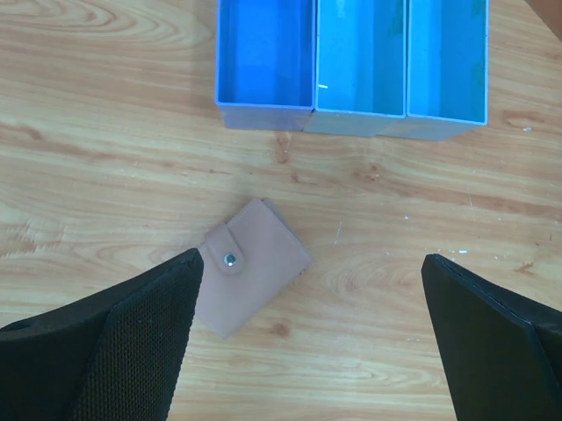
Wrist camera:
Checking: how far is the point at x=245, y=280 from my camera right now?
=> The camera is 12.9 inches from the point at x=245, y=280.
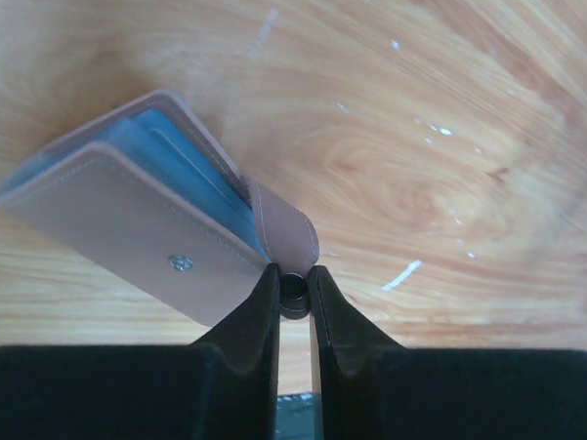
Checking: how far is the point at x=189, y=268 from my camera right now?
=> The camera is 6.8 inches from the point at x=189, y=268.
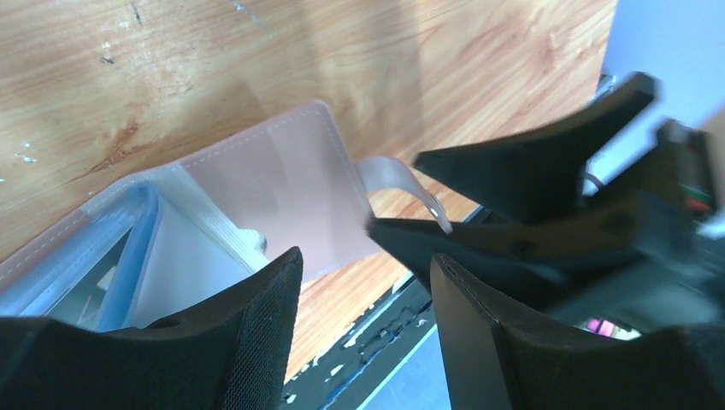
Checking: how far is the point at x=111, y=23 from my camera right now?
=> The camera is 4.7 inches from the point at x=111, y=23.
